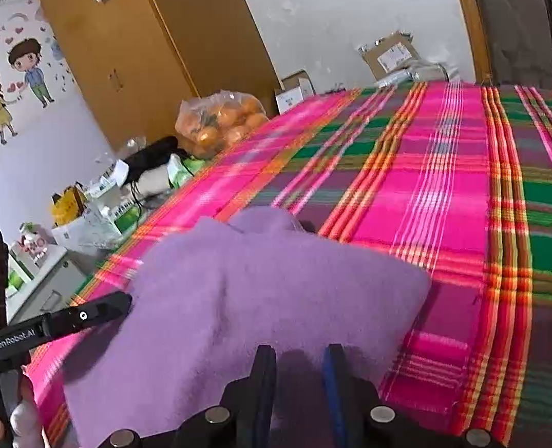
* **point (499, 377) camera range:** 105 millimetres.
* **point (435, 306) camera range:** 153 millimetres.
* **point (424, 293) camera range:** 147 millimetres.
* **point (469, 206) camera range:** 206 millimetres.
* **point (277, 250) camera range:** 183 millimetres.
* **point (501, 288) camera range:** 142 millimetres.
